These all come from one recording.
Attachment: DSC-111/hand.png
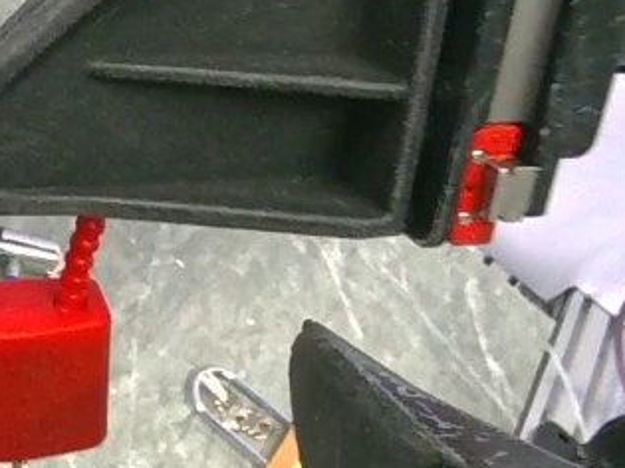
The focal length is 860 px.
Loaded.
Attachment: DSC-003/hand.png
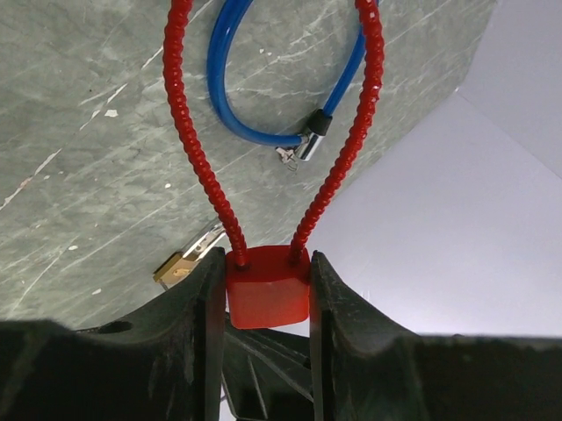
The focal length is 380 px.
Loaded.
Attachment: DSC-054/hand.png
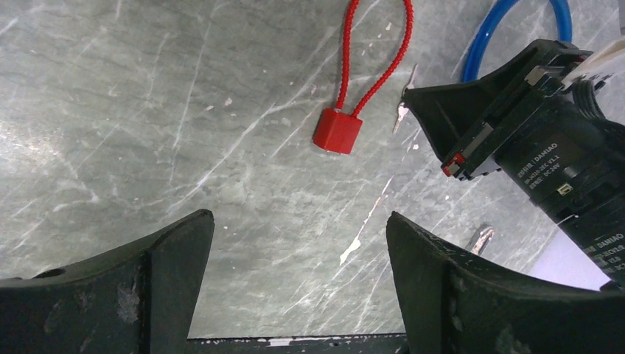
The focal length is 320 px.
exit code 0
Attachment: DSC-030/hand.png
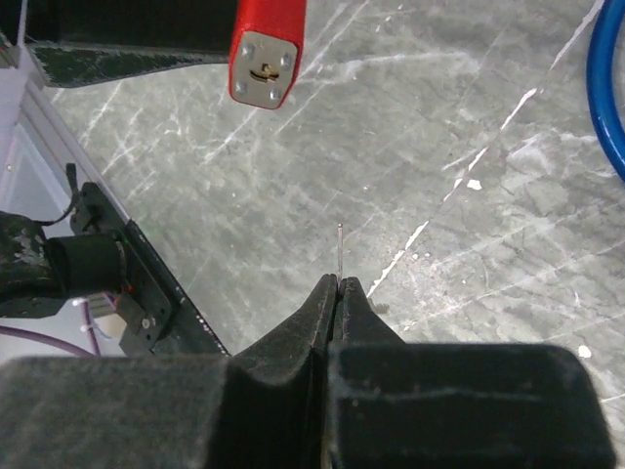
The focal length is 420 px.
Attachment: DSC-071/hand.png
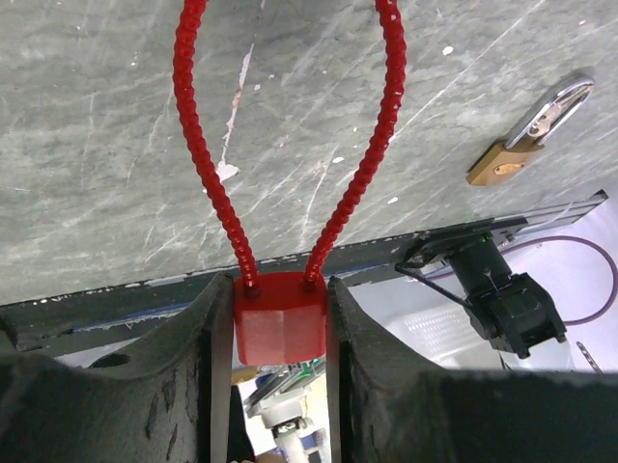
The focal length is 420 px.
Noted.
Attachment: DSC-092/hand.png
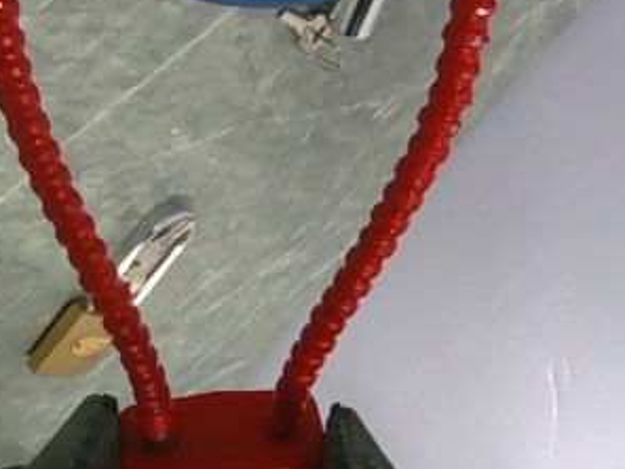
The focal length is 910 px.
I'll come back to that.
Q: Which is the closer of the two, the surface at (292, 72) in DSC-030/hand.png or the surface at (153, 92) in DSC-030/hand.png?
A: Closer: the surface at (292, 72) in DSC-030/hand.png
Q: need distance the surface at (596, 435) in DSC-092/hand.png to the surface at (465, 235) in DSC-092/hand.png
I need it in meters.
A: roughly 0.207 m
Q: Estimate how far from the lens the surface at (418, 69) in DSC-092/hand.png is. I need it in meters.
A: Close to 0.597 m.
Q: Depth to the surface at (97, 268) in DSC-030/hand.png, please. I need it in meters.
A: The camera is 0.443 m from the surface at (97, 268) in DSC-030/hand.png.
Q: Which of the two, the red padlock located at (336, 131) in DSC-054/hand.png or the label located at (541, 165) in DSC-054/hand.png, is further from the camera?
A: That's the red padlock.
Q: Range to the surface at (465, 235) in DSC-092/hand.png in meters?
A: It's roughly 0.830 m from the lens.
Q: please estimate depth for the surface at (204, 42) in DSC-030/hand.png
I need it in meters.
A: The camera is 0.146 m from the surface at (204, 42) in DSC-030/hand.png.
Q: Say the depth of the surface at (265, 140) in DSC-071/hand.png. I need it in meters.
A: I'd say 0.244 m.
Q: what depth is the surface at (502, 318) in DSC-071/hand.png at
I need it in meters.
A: The surface at (502, 318) in DSC-071/hand.png sits about 0.478 m away.
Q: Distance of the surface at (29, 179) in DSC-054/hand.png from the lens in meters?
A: I'd estimate 0.181 m.
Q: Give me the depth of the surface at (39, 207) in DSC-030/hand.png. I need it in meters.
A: It's about 0.600 m away.
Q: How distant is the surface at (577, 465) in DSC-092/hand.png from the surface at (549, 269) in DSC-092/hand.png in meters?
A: The distance is about 0.170 m.
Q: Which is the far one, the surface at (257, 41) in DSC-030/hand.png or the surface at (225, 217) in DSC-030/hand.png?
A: I'd go with the surface at (225, 217) in DSC-030/hand.png.
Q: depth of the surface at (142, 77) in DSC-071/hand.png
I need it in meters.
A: Roughly 0.179 m.
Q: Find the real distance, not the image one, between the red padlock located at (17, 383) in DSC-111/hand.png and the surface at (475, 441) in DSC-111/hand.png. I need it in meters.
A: Just about 0.083 m.
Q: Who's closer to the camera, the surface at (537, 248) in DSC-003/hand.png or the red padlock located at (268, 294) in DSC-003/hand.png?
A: The red padlock located at (268, 294) in DSC-003/hand.png is in front.
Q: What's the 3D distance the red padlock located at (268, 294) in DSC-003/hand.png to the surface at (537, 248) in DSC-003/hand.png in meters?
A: Estimated: 0.792 m.
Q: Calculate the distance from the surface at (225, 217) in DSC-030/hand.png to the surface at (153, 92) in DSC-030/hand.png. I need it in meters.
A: Around 0.157 m, point to point.
